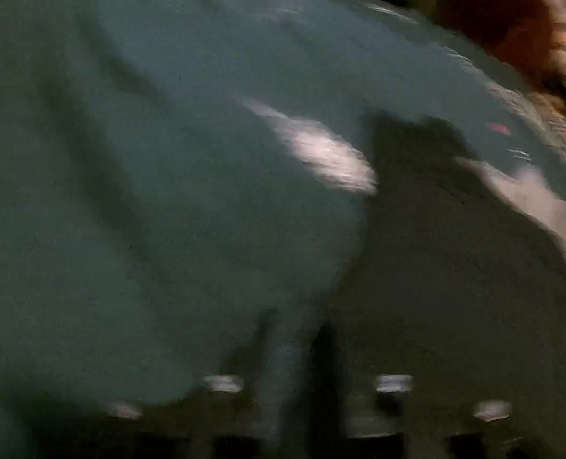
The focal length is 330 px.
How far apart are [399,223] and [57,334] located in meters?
0.16

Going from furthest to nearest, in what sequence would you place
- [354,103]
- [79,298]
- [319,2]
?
[319,2] → [354,103] → [79,298]

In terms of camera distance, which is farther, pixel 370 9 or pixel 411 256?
pixel 370 9

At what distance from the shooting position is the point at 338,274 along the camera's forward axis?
0.14 m

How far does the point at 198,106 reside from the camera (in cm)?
15.4

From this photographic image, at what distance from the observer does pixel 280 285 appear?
120mm

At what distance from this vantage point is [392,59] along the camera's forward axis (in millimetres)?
332

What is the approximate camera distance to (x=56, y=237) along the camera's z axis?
95 millimetres

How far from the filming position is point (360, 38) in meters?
0.33

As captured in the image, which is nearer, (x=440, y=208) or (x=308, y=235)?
(x=308, y=235)

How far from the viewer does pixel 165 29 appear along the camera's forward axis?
18.3 centimetres

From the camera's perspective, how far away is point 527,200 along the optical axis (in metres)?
0.28

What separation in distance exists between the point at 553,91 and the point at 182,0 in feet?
5.26

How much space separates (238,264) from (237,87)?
113 mm

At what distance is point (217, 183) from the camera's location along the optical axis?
0.13 m

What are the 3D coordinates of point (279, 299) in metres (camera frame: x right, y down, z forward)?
(-0.001, 0.026, 0.118)

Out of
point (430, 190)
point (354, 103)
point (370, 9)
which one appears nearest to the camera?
point (430, 190)

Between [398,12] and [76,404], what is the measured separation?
0.78 metres

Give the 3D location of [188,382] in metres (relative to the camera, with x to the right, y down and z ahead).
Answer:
(-0.030, 0.046, 0.089)

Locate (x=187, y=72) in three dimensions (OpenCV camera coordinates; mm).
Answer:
(-55, -90, 166)

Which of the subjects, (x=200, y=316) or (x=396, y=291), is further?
(x=396, y=291)

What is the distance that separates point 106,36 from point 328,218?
18.0cm

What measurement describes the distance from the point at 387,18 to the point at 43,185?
587 millimetres
